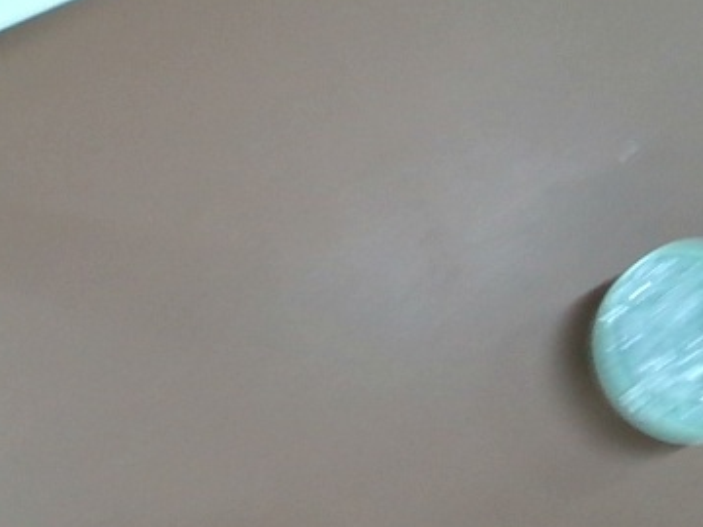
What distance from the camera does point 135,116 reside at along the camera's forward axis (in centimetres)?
57.5

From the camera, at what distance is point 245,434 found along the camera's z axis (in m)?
0.541

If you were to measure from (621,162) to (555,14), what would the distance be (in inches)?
5.02

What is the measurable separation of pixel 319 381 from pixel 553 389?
0.174 m

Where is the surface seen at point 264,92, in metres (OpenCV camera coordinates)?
(-0.067, -0.129, 0.586)

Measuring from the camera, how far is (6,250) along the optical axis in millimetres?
550

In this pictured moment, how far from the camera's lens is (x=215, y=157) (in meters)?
0.574

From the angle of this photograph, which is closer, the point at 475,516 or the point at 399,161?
the point at 475,516

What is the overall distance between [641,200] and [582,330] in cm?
11.2

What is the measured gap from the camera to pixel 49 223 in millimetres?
556

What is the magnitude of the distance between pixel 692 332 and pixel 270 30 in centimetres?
38.4

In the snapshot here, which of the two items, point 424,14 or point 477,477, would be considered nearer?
point 477,477

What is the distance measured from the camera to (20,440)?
527mm

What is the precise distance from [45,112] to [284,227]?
201 millimetres

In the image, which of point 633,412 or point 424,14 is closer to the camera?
point 633,412

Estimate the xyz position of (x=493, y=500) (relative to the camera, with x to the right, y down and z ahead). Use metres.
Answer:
(0.103, 0.174, 0.546)

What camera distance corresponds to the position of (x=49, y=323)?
0.543 metres

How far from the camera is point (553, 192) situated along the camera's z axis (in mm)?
589

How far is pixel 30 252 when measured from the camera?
1.808 feet

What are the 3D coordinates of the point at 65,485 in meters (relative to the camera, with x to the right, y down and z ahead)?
(-0.207, 0.160, 0.524)

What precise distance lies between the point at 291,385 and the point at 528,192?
0.231 m
